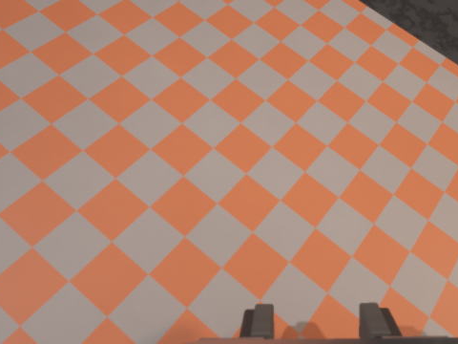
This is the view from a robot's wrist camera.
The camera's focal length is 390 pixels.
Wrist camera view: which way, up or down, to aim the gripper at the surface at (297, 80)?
Camera frame says up.
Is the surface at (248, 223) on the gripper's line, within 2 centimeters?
No.
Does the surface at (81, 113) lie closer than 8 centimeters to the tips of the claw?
No.
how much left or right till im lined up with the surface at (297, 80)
Looks like 0.5 centimeters to the left.
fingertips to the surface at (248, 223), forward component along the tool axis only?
Approx. 4.5 centimeters.
